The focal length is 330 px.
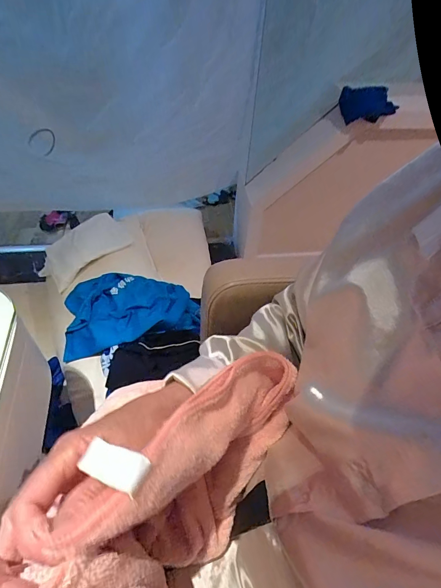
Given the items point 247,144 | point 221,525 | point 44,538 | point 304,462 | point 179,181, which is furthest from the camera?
point 179,181

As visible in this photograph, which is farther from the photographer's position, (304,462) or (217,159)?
(217,159)

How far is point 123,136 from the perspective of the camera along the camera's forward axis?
94.5 centimetres

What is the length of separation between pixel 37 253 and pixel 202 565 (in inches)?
51.97

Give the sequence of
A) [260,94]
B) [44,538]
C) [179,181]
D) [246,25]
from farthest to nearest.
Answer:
[179,181], [260,94], [246,25], [44,538]

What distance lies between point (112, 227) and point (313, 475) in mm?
1029

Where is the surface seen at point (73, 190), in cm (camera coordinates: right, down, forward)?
(-50.5, -35.7, 115.0)

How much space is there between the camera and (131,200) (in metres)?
1.324

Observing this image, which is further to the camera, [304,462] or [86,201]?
[86,201]

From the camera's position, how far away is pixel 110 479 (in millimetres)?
212

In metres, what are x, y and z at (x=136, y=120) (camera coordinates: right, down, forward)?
(-0.221, -0.456, 0.880)

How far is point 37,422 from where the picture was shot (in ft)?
2.432

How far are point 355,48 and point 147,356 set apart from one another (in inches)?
43.80

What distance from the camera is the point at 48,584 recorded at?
0.182m

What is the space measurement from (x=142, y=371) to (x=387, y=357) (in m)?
0.680

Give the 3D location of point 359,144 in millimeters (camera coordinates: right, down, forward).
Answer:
(420, -449, 1006)

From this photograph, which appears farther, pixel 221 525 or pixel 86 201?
pixel 86 201

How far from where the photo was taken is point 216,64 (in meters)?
0.875

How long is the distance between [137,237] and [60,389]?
1.802ft

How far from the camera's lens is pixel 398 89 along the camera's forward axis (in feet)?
3.197

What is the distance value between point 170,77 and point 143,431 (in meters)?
0.825

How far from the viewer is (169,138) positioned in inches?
41.20

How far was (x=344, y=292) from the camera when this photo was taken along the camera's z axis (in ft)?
0.862
